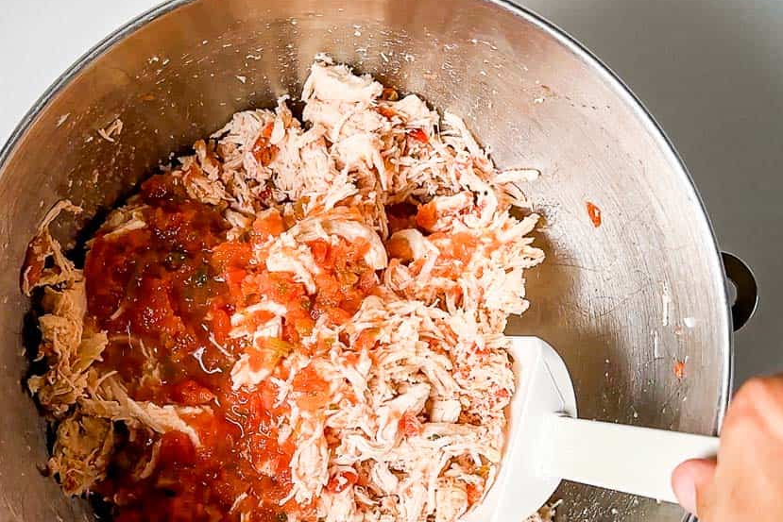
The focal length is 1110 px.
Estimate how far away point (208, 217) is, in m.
0.344
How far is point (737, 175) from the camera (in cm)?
35.3
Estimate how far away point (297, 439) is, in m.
0.328
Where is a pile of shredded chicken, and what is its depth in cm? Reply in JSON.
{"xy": [327, 369], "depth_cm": 32.7}
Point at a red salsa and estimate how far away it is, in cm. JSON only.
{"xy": [193, 367], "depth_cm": 34.0}
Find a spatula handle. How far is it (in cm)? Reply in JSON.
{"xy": [619, 454], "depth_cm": 26.5}
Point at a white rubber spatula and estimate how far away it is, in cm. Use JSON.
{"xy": [570, 446], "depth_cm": 29.2}
